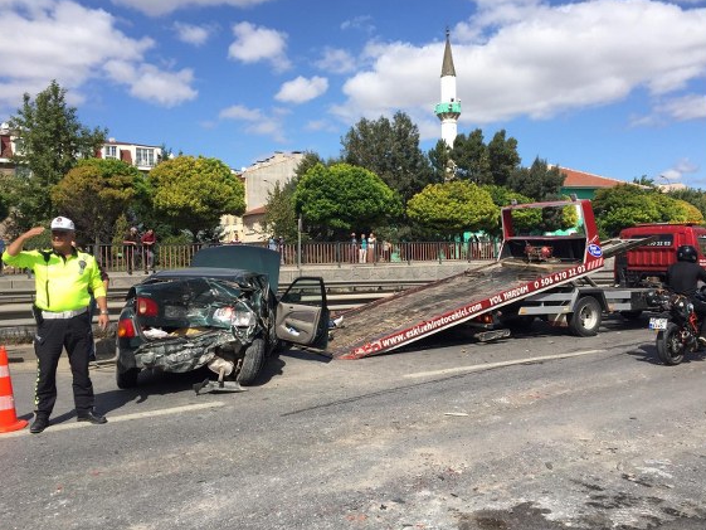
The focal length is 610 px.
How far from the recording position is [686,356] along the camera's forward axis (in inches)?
357

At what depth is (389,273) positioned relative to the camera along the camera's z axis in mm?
21953

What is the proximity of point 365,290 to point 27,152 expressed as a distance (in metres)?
27.5

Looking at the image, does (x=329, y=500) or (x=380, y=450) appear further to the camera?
(x=380, y=450)

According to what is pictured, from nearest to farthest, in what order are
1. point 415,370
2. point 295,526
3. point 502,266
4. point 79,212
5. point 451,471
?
point 295,526 → point 451,471 → point 415,370 → point 502,266 → point 79,212

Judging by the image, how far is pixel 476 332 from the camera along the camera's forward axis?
34.2 ft

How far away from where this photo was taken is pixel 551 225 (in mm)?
13697

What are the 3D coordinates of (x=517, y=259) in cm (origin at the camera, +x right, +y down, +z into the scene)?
(341, -11, 1261)

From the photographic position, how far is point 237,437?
17.6ft

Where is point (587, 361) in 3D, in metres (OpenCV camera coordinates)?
(3.40, 1.41, 8.85)

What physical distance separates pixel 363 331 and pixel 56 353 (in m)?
5.17

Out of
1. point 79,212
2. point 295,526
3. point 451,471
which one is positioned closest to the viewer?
point 295,526

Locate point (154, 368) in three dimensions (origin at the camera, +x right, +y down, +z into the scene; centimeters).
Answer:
(-220, 114, 676)

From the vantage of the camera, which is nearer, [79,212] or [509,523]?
[509,523]

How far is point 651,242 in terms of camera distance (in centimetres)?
1284

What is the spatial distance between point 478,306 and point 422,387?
2880 mm

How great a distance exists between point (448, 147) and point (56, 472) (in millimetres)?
45365

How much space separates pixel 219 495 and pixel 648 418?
4.20 metres

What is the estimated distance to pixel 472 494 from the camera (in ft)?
13.5

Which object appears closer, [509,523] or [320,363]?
[509,523]

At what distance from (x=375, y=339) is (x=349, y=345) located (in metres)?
0.41

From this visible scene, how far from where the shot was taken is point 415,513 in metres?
3.81

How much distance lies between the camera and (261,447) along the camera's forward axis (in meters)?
5.09
